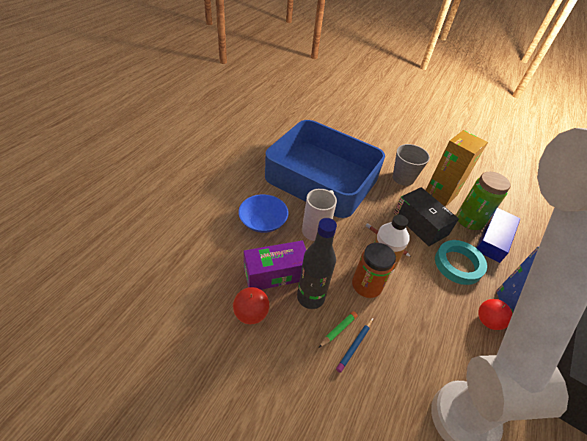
Which is closest to the camera between the bin seen at x=323, y=165 and the jar seen at x=373, y=270?
a: the jar
b: the bin
=> a
I'm wondering how far the bin seen at x=323, y=165 is from the block seen at x=498, y=235.
a: 2.164 meters
b: 0.487 meters
c: 4.561 meters
d: 1.026 meters
=> b
How far away does the marker seen at x=354, y=347 sit from the point where this was shot?
a: 3.041 meters
b: 0.699 meters
c: 1.458 meters
=> b
